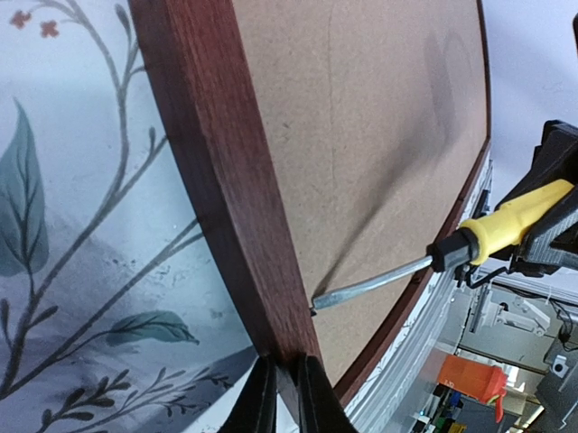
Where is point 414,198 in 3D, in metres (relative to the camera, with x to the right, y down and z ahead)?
(0.070, -0.007, 0.159)

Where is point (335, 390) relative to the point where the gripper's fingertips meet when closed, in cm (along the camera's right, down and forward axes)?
(2.3, 3.4, 3.6)

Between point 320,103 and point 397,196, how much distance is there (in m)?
0.074

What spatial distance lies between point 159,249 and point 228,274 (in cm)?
2.0

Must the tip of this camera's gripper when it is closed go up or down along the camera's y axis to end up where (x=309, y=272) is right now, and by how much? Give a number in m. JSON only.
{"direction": "up", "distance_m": 0.032}

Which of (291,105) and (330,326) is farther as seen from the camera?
(330,326)

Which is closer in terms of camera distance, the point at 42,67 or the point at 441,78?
the point at 42,67

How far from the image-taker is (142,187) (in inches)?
2.41

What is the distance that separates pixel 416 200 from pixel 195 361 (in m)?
0.139

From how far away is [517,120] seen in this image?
452 mm

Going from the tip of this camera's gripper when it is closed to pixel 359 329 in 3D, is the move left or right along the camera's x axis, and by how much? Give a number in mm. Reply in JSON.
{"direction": "right", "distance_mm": 35}

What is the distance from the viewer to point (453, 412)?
252.8 centimetres

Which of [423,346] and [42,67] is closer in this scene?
[42,67]

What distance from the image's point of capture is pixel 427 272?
191mm

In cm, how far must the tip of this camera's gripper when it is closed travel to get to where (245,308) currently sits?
3.0

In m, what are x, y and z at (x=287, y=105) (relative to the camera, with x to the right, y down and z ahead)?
(0.000, -0.028, 0.078)

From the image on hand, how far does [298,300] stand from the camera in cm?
8.4

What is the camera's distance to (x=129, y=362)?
0.209 feet

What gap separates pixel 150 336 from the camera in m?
0.068

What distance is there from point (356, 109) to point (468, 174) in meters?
0.243

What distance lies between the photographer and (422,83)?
0.478 ft

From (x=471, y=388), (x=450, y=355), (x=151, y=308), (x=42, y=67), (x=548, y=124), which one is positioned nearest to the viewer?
(x=42, y=67)

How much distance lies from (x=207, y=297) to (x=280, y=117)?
5.1cm

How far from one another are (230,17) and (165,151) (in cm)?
3.2

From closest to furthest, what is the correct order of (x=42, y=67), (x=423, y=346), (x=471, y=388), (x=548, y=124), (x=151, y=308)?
1. (x=42, y=67)
2. (x=151, y=308)
3. (x=548, y=124)
4. (x=423, y=346)
5. (x=471, y=388)

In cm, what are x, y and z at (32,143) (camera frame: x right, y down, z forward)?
(-4.6, -1.3, 4.2)

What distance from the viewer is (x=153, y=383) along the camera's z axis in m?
0.070
